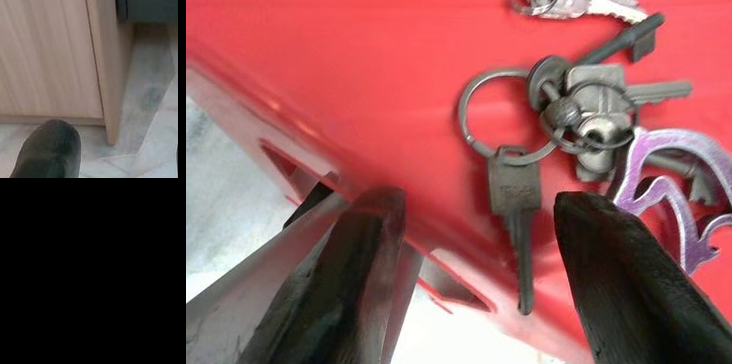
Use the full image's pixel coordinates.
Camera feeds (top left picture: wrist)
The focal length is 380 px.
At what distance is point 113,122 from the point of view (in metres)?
0.81

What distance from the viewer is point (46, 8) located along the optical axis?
0.64m

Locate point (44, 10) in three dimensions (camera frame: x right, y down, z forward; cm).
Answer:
(-7.4, -12.9, 63.9)

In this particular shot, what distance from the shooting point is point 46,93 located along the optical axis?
0.77m

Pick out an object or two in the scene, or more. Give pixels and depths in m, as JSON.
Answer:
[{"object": "floor", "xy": [128, 141], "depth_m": 0.847}]

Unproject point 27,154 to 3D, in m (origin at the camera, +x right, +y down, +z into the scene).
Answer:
(-0.013, 0.014, 0.081)

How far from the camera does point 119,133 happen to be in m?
0.87

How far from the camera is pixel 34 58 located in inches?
28.13

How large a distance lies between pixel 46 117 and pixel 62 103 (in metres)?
0.07

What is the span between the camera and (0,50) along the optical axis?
2.357ft

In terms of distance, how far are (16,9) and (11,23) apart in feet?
0.10

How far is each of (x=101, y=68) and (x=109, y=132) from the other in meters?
0.17

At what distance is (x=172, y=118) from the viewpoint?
34.77 inches

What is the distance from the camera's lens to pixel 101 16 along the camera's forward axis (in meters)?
0.66

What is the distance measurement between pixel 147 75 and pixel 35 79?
36.9cm
